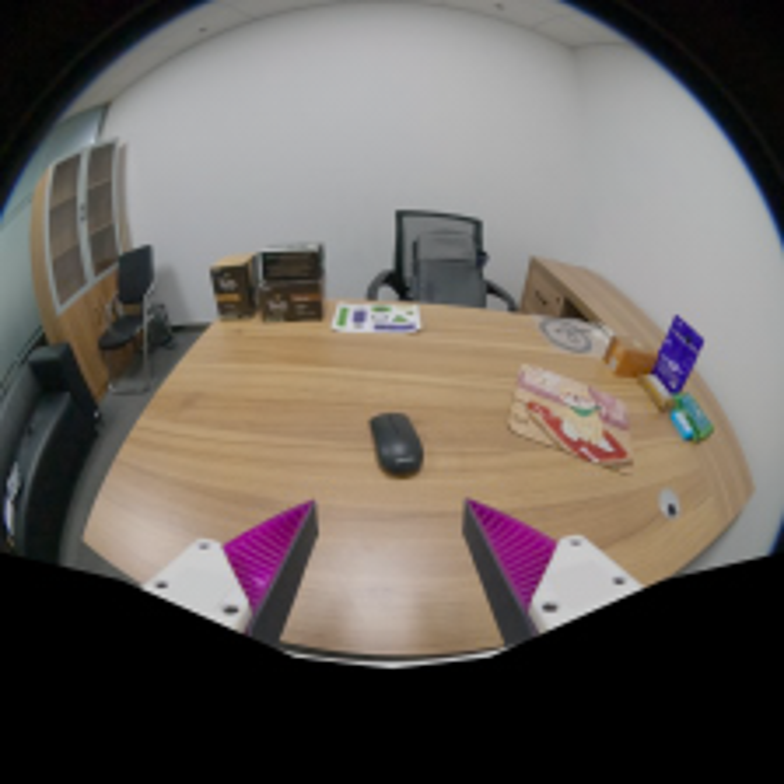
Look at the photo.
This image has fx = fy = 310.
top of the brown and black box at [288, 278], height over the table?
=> It reaches 164 millimetres.
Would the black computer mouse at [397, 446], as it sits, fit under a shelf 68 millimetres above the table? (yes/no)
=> yes
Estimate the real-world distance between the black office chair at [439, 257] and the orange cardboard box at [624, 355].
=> About 895 millimetres, straight-line.
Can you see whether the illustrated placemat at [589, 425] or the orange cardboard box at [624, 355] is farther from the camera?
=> The orange cardboard box is the farther one.
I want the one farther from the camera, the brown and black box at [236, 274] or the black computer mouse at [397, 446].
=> The brown and black box, by depth.
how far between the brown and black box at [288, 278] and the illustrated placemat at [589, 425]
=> Around 675 millimetres, point to point.
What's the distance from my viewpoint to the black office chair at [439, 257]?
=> Roughly 1225 millimetres from the viewpoint.
